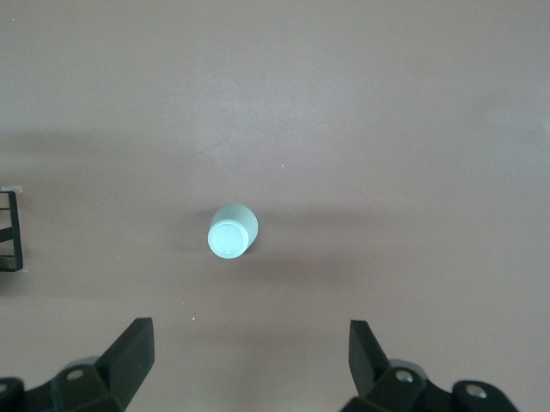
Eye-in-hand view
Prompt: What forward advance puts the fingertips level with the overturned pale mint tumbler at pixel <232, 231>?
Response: About 290 mm, forward only.

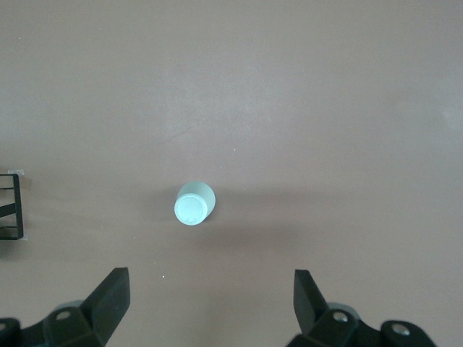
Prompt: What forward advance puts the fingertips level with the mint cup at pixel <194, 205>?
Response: About 308 mm, forward only.

